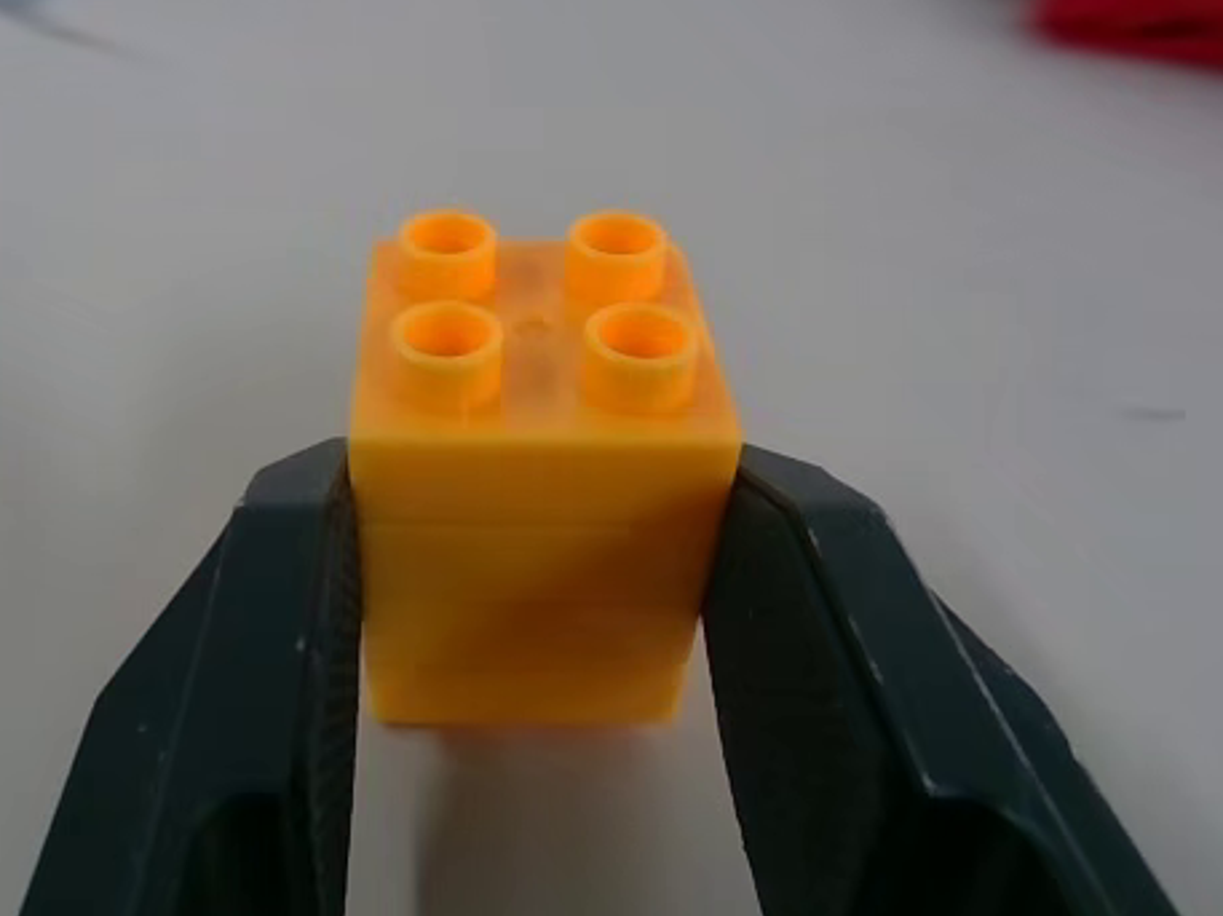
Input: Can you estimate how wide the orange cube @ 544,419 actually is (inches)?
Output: Approximately 1.2 in
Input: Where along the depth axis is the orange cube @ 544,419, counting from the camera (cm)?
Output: Approximately 8.5 cm
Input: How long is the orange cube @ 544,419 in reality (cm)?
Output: Approximately 4.7 cm
